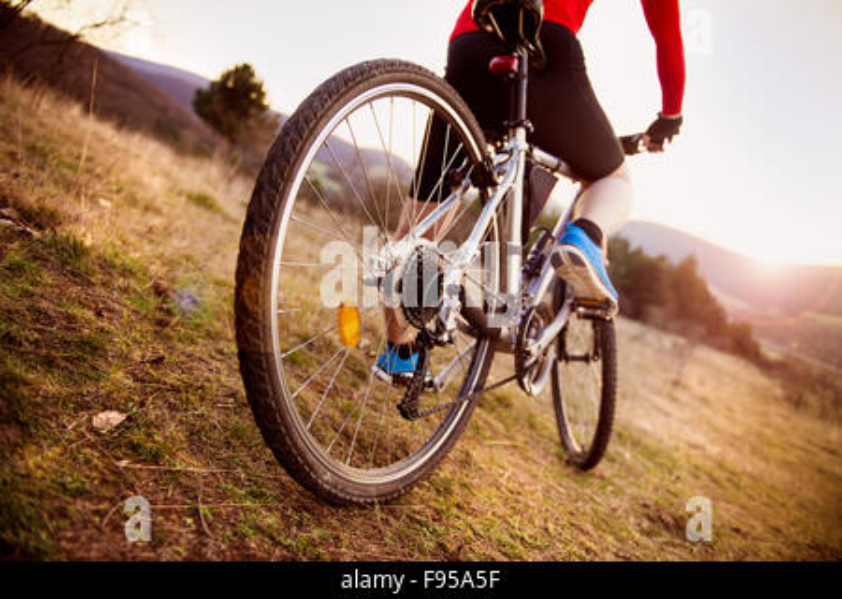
Along the viewing direction, how far away is the blue and white shoe at (584, 268)? Reply in plain English.
Looks like 101.0cm.
Quick check: width of the blue and white shoe at (584, 268)? Reply in plain English.
Something like 9.1cm.
